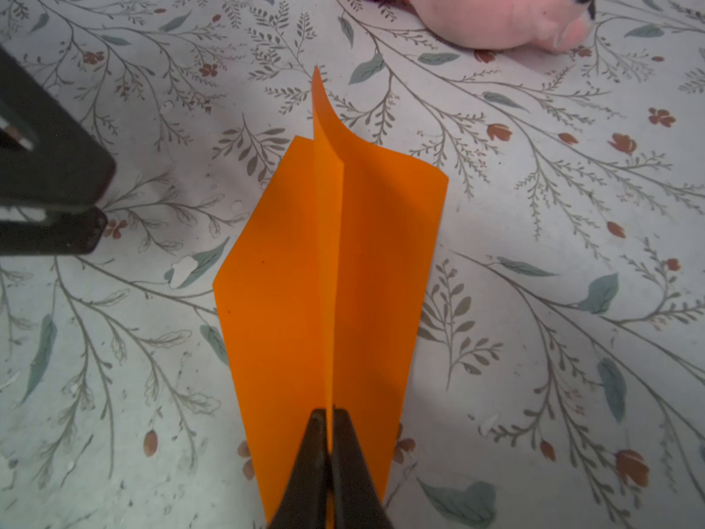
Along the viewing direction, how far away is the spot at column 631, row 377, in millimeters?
about 136 millimeters

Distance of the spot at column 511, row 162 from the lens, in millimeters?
about 182 millimeters

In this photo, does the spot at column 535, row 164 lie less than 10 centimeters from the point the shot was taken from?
no

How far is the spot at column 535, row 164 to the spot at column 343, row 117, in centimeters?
about 11.9 centimeters

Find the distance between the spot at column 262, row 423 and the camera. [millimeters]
about 116 millimeters

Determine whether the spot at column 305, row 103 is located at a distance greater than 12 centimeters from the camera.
yes

